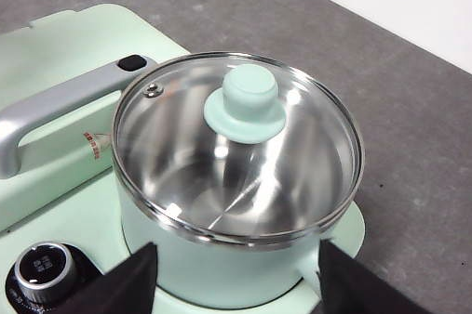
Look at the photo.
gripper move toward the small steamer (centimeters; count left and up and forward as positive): [+0.9, -6.1, +8.5]
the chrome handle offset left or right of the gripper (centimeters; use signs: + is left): +12.7
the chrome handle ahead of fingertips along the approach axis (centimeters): 16.4
